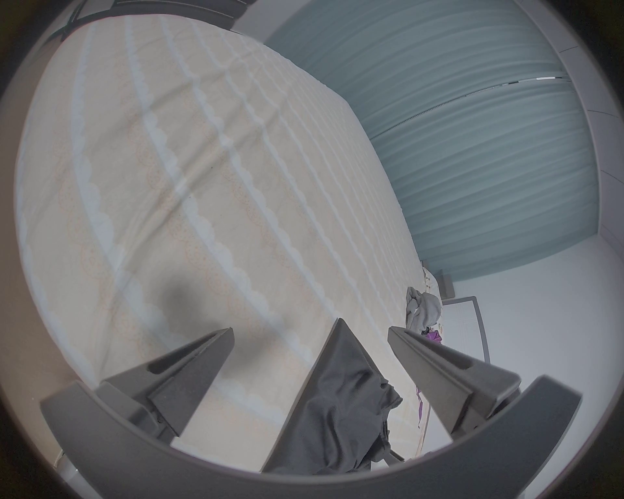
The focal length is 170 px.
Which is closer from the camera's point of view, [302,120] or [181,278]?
[181,278]

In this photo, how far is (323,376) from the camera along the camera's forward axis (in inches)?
6.95

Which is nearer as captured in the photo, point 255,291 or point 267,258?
point 255,291

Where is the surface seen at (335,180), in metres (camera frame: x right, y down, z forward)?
(0.053, -0.156, 0.357)

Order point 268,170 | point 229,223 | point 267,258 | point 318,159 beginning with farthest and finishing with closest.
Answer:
point 318,159 > point 268,170 > point 267,258 > point 229,223

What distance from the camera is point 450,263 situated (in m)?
1.467

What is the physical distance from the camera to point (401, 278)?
0.605 m

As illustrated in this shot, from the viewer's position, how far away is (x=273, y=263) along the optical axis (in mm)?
182

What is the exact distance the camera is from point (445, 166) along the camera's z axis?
1087 millimetres

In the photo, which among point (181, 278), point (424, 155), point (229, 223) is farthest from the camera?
point (424, 155)

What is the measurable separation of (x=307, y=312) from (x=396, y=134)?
5.197 ft

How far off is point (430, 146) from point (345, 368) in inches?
63.97

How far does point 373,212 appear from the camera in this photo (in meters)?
0.521

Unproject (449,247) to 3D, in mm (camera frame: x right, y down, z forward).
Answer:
(1390, -25, 1399)

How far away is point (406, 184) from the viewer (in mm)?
1330

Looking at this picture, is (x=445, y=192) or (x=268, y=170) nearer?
(x=268, y=170)

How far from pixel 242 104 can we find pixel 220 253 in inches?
9.11

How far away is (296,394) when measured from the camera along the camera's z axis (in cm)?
15.2

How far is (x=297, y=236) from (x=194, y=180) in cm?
13.5

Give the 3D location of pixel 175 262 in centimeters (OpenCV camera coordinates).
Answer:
(-10.5, 0.9, 10.8)

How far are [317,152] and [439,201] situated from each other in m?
1.484

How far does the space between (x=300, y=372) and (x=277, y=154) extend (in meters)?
0.294

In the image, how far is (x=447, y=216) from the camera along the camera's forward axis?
127.8 cm
